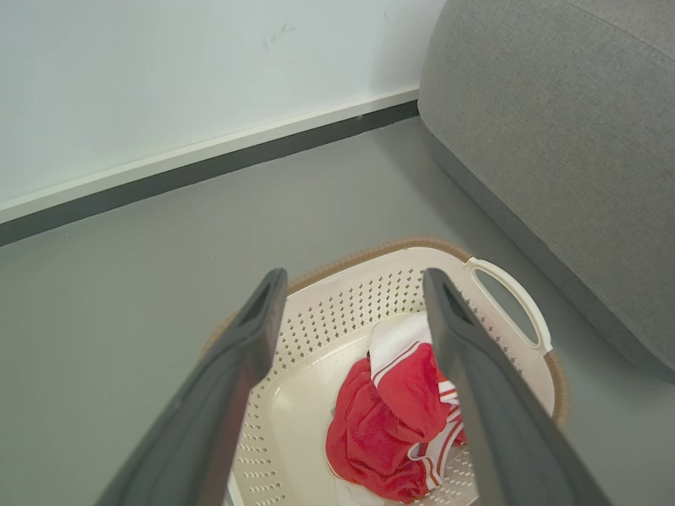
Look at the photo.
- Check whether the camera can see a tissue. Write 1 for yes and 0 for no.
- 0
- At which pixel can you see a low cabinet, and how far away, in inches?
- I can't see the low cabinet here.
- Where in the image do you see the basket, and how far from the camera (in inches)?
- (395, 247), 14.3 in
